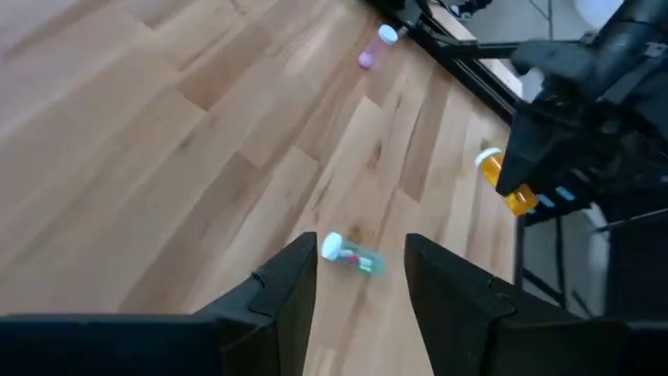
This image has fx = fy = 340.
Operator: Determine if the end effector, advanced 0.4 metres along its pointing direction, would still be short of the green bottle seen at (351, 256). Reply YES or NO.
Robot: NO.
